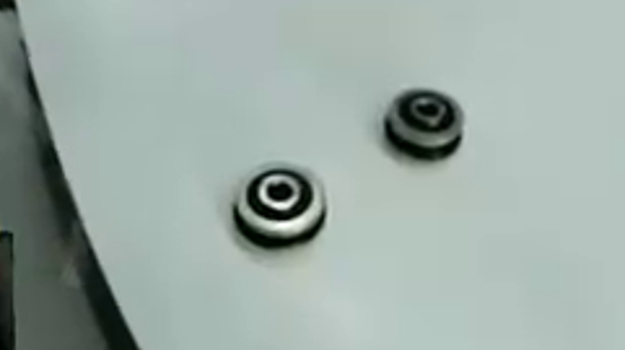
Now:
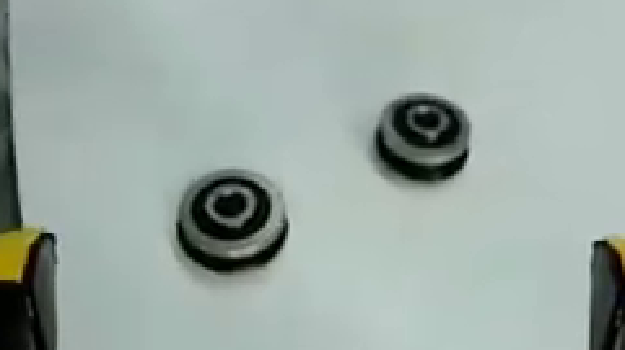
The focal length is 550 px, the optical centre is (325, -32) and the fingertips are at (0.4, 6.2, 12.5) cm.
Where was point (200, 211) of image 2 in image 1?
[255, 198]
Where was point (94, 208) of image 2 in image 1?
[146, 199]
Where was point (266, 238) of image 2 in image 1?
[310, 219]
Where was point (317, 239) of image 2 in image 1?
[350, 219]
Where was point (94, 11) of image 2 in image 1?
[107, 25]
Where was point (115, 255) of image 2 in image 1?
[177, 239]
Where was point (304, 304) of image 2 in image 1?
[347, 280]
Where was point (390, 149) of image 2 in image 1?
[398, 135]
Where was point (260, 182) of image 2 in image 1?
[301, 172]
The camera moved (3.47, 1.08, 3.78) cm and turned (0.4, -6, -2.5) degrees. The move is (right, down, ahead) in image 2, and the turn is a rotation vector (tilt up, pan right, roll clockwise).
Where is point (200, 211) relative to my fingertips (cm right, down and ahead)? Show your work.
Match in image 1: (255, 198)
Lens distortion: significant, but it mostly cancels in the depth
Corrected for the turn = (255, 198) rotated by (-0.4, 6, 2.5) degrees = (303, 198)
Parallax in x = 303 - 200 = 103 px
Pixels from centre = 303 - 325 = -22 px
Depth = (focal length × move right - pixels from centre × move ahead) / parallax = (550 × 3.47 - (-22) × 3.78) / 103 = (1908.5 - (-83.16)) / 103 = 1991.66 / 103 = 19.3 cm
Right of the camera ≈ -4.8 cm
Down from the camera ≈ 9.3 cm
Offset = (right, down, depth) - fingertips = (-4.8, 9.3, 19.3) - (0.4, 6.2, 12.5) = (-5.2, 3.1, 6.8) cm
Between the fingers? no
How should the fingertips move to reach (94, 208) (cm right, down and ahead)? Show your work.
Match in image 1: (146, 199)
Lens distortion: too large to triangulate
Depth ≈ 20.6 cm
Right of the camera ≈ -9.9 cm
Down from the camera ≈ 10.4 cm
Offset = (right, down, depth) - fingertips = (-9.9, 10.4, 20.6) - (0.4, 6.2, 12.5) = (-10.3, 4.2, 8.1) cm
Between the fingers? no
